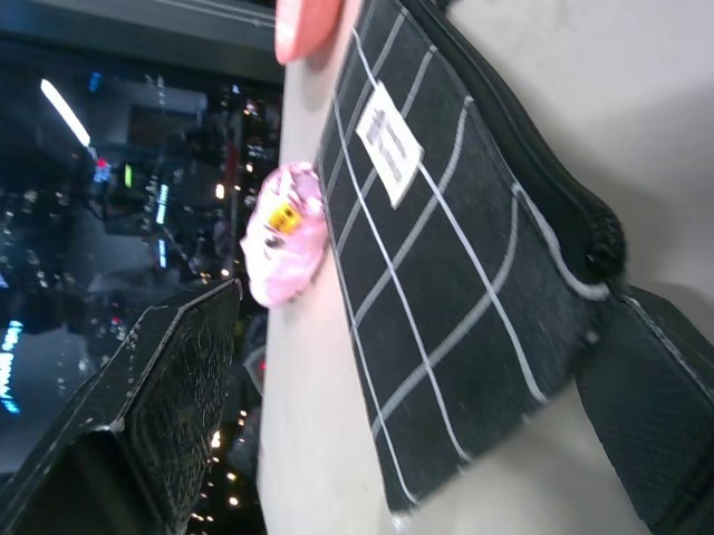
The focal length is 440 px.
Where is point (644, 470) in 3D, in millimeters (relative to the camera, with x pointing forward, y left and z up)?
(69, -46, -32)

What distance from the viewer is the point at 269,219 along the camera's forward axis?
1.054 ft

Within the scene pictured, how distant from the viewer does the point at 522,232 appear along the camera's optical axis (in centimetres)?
9.1

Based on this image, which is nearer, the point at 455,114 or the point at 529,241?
the point at 529,241

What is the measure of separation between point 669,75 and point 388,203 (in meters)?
0.096

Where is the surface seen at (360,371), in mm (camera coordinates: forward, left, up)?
(189, -2, -43)

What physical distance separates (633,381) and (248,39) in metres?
0.943

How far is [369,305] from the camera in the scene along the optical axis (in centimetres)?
18.0

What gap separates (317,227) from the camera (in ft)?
1.097

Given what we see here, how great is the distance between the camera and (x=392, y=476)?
0.514ft

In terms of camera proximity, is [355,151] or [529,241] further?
[355,151]

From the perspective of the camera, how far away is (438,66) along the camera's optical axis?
0.434ft

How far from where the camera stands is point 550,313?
83 mm

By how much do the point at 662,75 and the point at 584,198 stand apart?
0.100ft

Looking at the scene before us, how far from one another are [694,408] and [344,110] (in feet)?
0.678

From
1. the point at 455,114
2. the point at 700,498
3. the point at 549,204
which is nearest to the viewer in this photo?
the point at 700,498

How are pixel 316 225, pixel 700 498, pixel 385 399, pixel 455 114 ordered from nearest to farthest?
pixel 700 498
pixel 455 114
pixel 385 399
pixel 316 225

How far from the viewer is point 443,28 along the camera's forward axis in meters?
0.149

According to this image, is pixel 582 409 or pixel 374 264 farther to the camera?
pixel 374 264

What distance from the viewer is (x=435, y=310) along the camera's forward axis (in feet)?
0.424

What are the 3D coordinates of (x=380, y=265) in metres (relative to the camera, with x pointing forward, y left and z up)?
(0.170, -0.010, 0.003)

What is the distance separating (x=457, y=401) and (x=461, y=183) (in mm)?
59

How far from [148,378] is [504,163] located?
0.082m
